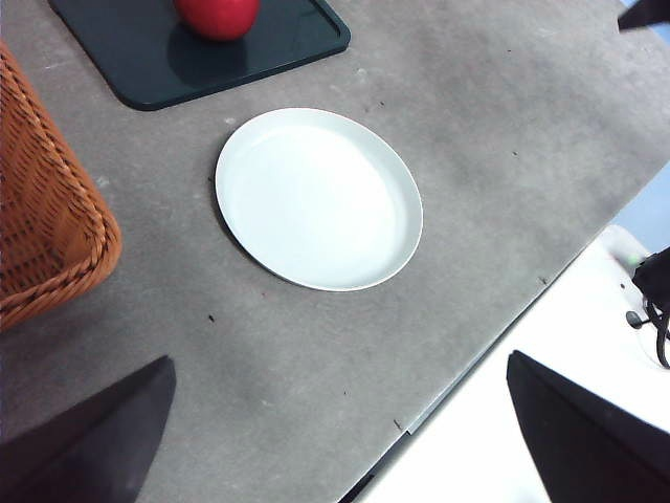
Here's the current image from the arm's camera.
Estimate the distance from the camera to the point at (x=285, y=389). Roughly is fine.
343 millimeters
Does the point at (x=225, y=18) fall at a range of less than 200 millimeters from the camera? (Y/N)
N
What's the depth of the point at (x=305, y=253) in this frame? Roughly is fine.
396 millimeters
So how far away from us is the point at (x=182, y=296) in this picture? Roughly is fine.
349 millimeters
